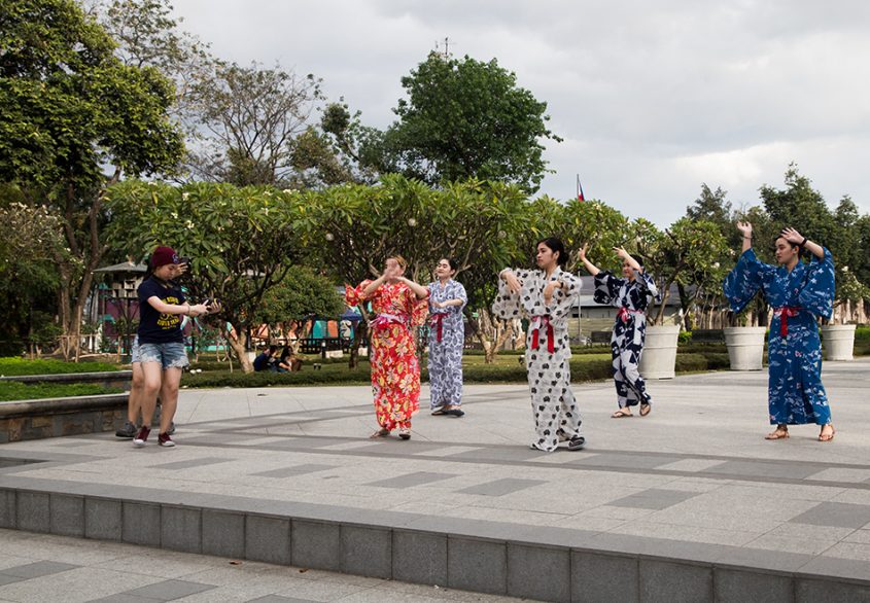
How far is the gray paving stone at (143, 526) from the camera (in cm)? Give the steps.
Endpoints: (141, 501), (141, 545)
Real size ~ 25.5 cm
Size in the image = 545 - 501 = 44 px
Focal length ~ 1010 px
Depth = focal length * real size / size in the image = 1010 * 25.5 / 44 = 585.3 cm
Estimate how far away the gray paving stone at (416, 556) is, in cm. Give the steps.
Endpoints: (418, 530), (419, 583)
Real size ~ 25.6 cm
Size in the image = sqrt((419 - 418)**2 + (583 - 530)**2) = 53 px
Depth = focal length * real size / size in the image = 1010 * 25.6 / 53 = 487.8 cm
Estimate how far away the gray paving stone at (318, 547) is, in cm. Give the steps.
Endpoints: (316, 520), (316, 569)
Real size ~ 25.2 cm
Size in the image = 569 - 520 = 49 px
Depth = focal length * real size / size in the image = 1010 * 25.2 / 49 = 519.4 cm
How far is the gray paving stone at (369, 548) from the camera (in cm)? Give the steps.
Endpoints: (367, 526), (368, 576)
Real size ~ 25.2 cm
Size in the image = sqrt((368 - 367)**2 + (576 - 526)**2) = 50 px
Depth = focal length * real size / size in the image = 1010 * 25.2 / 50 = 509.0 cm
